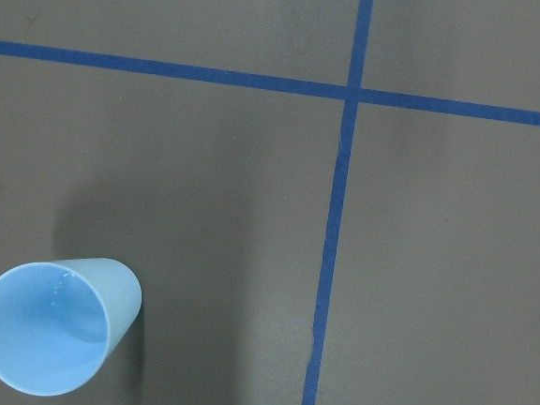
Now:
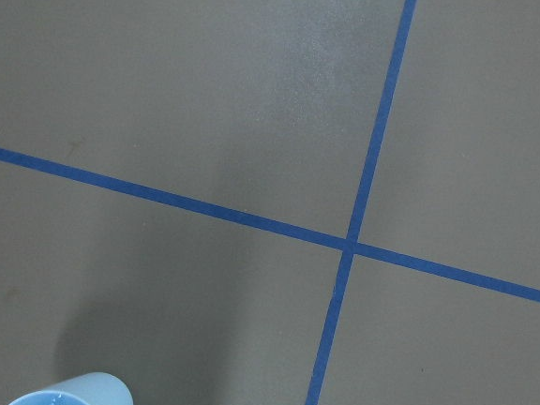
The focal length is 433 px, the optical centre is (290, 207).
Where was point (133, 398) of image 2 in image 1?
[140, 282]
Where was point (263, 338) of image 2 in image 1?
[268, 206]
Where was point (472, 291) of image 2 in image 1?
[498, 127]
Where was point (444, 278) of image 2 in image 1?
[465, 117]
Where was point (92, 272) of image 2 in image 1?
[75, 156]
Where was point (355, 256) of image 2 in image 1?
[360, 104]
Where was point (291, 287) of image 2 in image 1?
[291, 147]
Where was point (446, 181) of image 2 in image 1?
[458, 3]
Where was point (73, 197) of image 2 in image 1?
[41, 78]
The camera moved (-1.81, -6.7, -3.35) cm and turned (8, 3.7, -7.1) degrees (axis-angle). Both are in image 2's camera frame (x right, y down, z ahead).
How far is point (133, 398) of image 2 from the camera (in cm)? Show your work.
In image 1: (140, 282)
Lens distortion: small
Without the rotation = (140, 282) rotated by (-8, -3.7, 7.1) degrees = (90, 327)
Parallax in y = 327 − 398 = -71 px
Pixels from centre = 327 − 207 = 120 px
Depth = (focal length × move down − pixels from centre × move ahead) / parallax = (433 × (-6.7) − 120 × (-3.35)) / (-71) = (-2901.1 − (-402)) / (-71) = -2499.1 / (-71) = 35.2 cm
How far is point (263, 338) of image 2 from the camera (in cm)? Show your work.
In image 1: (268, 206)
Lens distortion: small
Without the rotation = (268, 206) rotated by (-8, -3.7, 7.1) degrees = (236, 262)
Parallax in y = 262 − 338 = -76 px
Pixels from centre = 262 − 207 = 55 px
Depth = (focal length × move down − pixels from centre × move ahead) / parallax = (433 × (-6.7) − 55 × (-3.35)) / (-76) = (-2901.1 − (-184.25)) / (-76) = -2716.85 / (-76) = 35.7 cm
